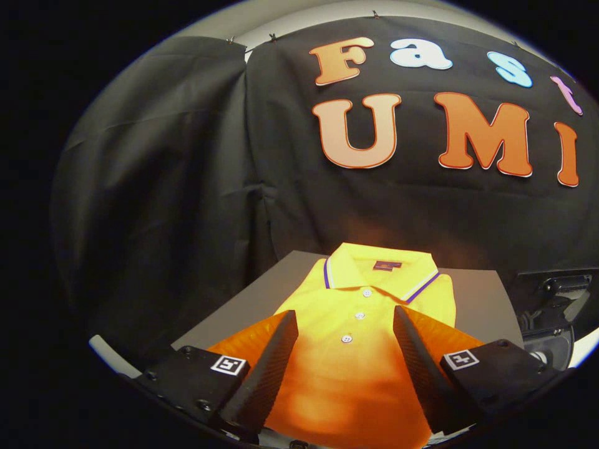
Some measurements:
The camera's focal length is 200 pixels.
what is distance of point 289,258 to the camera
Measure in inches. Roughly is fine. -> It's 18 inches away.
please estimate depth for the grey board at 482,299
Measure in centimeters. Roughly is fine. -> Somewhere near 18 centimeters.
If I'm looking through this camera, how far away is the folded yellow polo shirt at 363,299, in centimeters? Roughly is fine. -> Looks like 25 centimeters.
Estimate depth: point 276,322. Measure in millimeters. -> Close to 131 millimeters.
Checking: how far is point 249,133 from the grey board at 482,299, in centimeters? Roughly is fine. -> 90 centimeters or so.
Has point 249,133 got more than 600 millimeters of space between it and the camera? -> yes
